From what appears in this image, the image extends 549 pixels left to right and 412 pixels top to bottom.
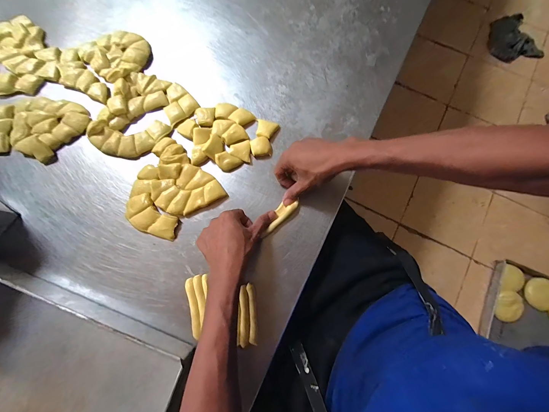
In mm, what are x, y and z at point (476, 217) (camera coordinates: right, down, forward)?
(1012, 58, 1180)

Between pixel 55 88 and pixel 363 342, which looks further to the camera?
pixel 55 88

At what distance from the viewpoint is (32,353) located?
38.6 cm

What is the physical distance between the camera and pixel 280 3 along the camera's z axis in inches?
21.35

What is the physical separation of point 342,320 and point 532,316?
133.0 centimetres

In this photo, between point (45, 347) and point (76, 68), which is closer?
point (45, 347)

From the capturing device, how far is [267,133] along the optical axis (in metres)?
0.46

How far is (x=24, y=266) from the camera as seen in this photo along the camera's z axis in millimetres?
420

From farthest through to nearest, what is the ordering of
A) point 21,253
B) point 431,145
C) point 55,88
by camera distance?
1. point 55,88
2. point 21,253
3. point 431,145

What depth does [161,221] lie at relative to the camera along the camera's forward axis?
426mm

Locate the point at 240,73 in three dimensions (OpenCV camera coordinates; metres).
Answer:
(-0.073, -0.284, 0.506)

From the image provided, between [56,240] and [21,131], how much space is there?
0.762 feet

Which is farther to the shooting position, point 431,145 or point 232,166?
point 232,166

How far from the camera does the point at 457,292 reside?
117.2 centimetres

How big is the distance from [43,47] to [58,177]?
30.4 centimetres

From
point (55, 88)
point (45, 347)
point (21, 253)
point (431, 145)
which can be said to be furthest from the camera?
point (55, 88)

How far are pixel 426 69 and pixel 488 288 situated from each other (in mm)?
1454

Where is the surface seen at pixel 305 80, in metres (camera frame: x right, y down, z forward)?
(0.066, -0.263, 0.497)

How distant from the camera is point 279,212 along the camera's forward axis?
0.43m

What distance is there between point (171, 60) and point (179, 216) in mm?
352

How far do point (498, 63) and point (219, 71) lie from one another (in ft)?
5.90

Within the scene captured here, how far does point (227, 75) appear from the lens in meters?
0.51

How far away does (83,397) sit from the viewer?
14.85 inches
